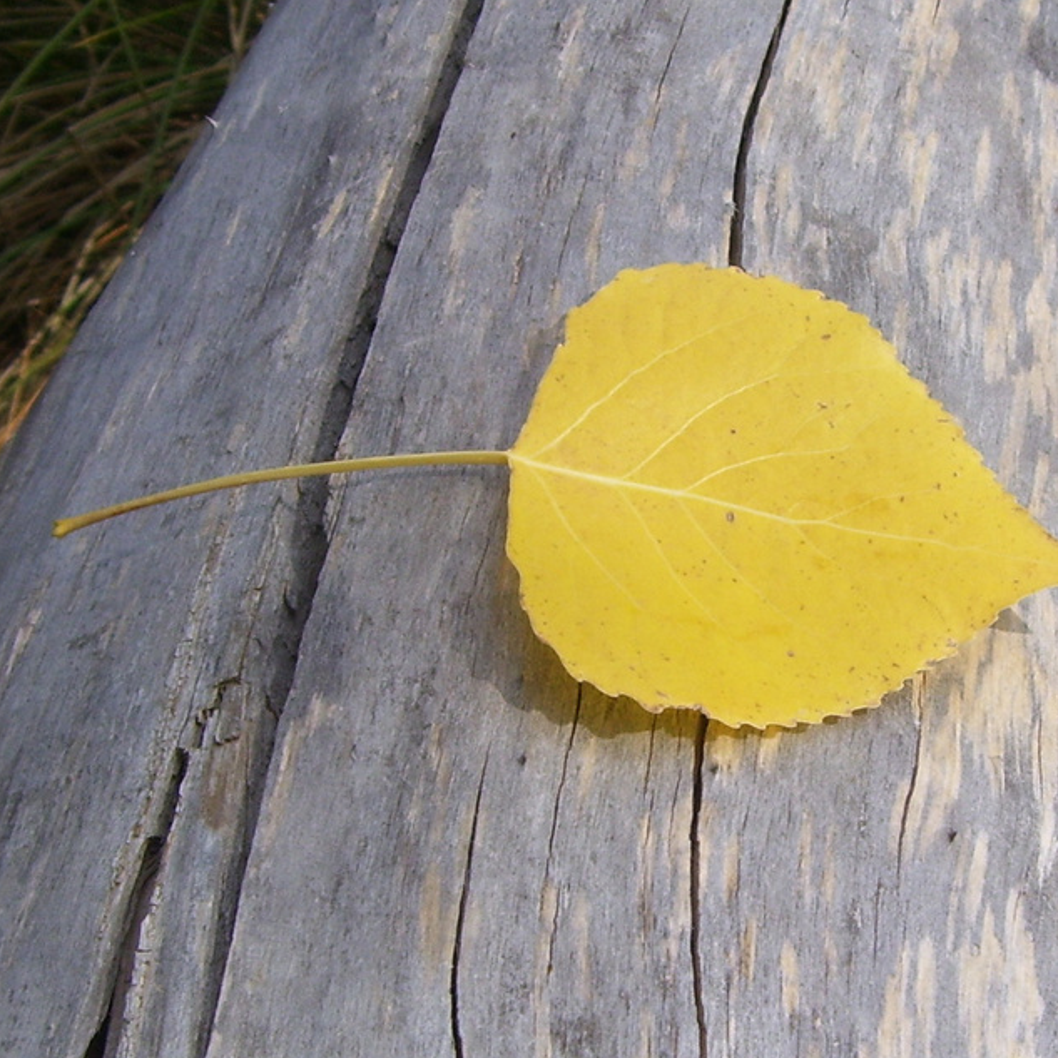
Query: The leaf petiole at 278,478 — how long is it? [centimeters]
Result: 5.1
